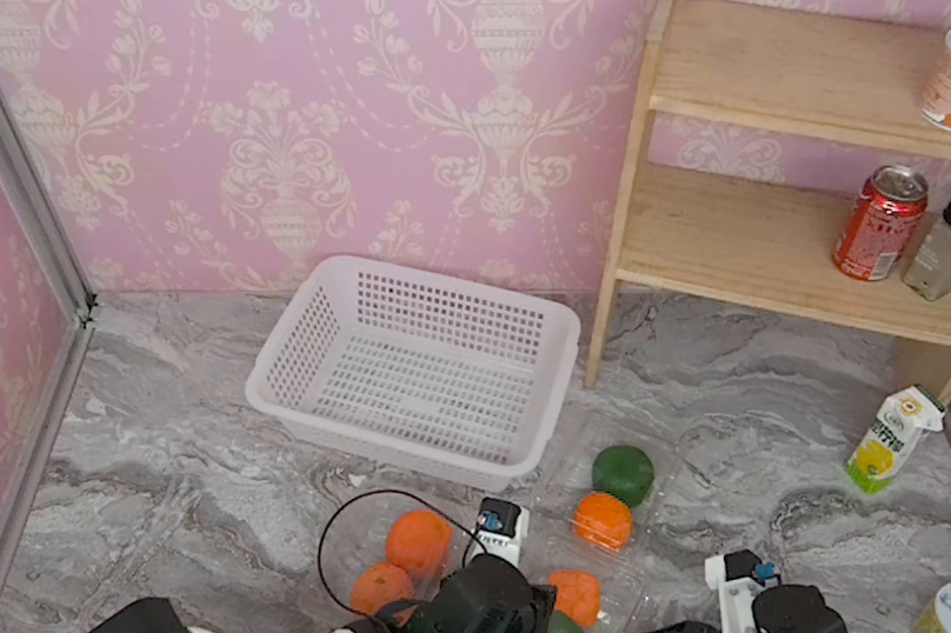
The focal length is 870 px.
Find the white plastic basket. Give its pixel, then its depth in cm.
(391, 360), 114.7 cm
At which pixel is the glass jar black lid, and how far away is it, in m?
(937, 270), 0.901 m
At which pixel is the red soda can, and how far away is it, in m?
(885, 215), 0.873 m
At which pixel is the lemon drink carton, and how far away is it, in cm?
(911, 413), 93.5 cm
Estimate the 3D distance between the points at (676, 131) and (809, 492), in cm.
46.0
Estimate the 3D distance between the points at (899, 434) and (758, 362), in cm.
23.7
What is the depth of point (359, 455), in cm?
106.2
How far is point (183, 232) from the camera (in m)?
1.184
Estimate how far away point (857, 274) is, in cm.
93.2
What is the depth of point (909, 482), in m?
1.038
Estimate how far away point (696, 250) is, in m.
0.985
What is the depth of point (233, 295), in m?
1.244
